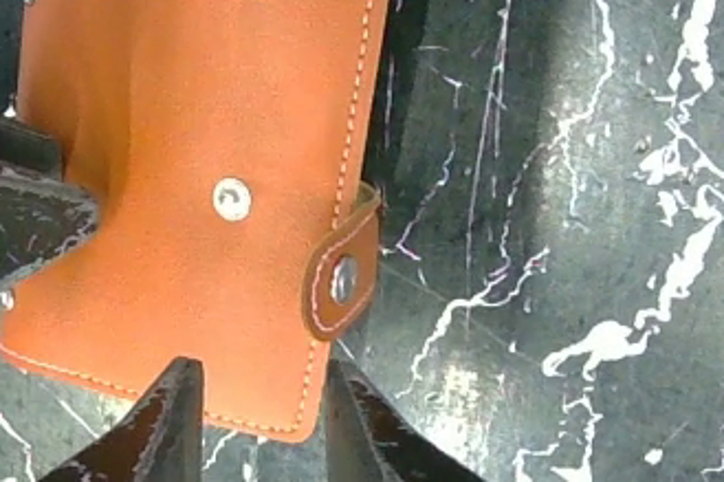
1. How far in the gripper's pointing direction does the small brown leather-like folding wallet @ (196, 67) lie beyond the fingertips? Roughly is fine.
3 in ahead.
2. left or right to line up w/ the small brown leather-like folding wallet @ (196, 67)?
Left for the small brown leather-like folding wallet @ (196, 67).
